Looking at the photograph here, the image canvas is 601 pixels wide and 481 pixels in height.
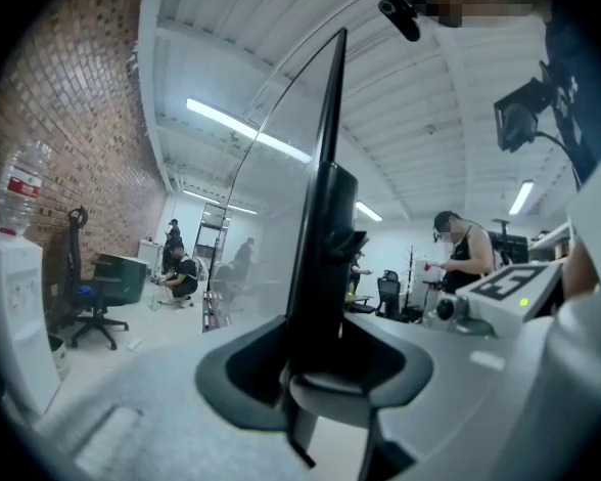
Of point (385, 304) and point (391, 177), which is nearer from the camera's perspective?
point (385, 304)

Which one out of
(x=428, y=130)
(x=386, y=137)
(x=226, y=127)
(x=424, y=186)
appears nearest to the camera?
(x=428, y=130)

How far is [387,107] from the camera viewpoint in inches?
44.85

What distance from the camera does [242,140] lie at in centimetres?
203.9

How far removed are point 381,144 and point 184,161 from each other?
12.083 feet

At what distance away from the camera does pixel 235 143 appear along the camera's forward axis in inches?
82.91

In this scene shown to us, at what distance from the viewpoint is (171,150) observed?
227.1 cm

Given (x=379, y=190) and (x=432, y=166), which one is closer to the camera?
(x=432, y=166)

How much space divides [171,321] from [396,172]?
3.618 meters

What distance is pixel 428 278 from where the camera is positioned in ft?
7.116

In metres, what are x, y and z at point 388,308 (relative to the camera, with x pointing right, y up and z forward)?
(1.100, -0.854, 1.674)

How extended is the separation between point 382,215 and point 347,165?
6.478 feet

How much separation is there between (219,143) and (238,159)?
1.305 ft

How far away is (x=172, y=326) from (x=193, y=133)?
8.520 feet

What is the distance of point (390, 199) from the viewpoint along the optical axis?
279.1cm

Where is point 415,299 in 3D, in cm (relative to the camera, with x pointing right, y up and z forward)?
(195.0, -100.7, 216.1)

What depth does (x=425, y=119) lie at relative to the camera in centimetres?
108.3

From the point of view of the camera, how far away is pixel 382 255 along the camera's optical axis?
11.013 feet

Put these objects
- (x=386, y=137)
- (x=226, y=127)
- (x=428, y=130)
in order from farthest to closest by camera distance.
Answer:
(x=226, y=127)
(x=386, y=137)
(x=428, y=130)

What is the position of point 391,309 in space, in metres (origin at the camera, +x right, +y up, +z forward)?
(1.125, -0.856, 1.640)

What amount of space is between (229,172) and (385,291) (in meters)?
3.594

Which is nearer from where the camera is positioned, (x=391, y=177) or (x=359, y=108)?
(x=359, y=108)

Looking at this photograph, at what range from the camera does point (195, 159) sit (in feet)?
8.398
